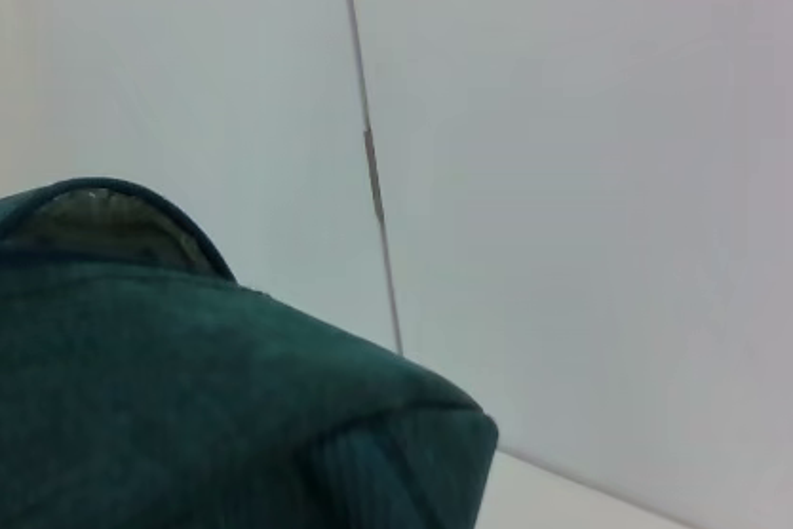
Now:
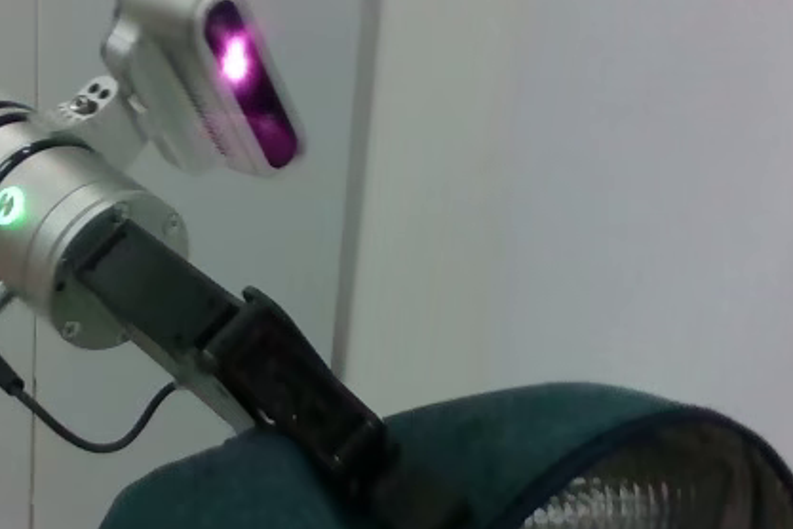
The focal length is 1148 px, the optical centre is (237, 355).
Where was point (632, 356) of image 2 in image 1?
[206, 183]
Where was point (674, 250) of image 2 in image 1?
[203, 60]
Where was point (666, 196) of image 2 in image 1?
[179, 6]
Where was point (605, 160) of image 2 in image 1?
out of view
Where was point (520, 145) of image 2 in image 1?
out of view
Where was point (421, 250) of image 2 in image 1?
out of view
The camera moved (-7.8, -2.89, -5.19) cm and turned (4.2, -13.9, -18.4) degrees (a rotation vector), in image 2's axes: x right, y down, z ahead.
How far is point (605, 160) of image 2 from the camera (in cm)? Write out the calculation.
Match in image 1: out of view, so can't triangulate
Depth ≈ 76.0 cm
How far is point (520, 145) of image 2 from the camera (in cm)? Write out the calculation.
Match in image 1: out of view, so can't triangulate
Depth ≈ 87.6 cm
